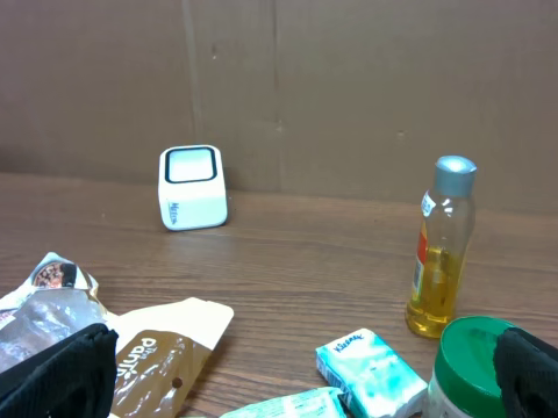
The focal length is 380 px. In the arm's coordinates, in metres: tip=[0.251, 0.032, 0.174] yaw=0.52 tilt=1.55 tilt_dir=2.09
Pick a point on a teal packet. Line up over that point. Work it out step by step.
Teal packet: at (360, 366)
Where the gripper would land: below the image
Gap right in the image: about 0.036 m
Gap up in the image: about 0.133 m
Image right, in the arm's axes = (cos(yaw), sin(yaw)) = (cos(0.52), sin(0.52)) = (0.868, 0.497)
Image up, in the arm's axes = (-sin(yaw), cos(yaw)) = (-0.497, 0.868)
Move = gap right * image right + gap up * image up = 0.036 * (0.868, 0.497) + 0.133 * (-0.497, 0.868) = (-0.035, 0.133) m
Target = tip + move = (0.251, 0.032) + (-0.035, 0.133) = (0.216, 0.165) m
Length of the move = sqrt((-0.035)^2 + 0.133^2) = 0.138 m
Lined up before the move (within 0.02 m)? 0.138 >= 0.02, so no
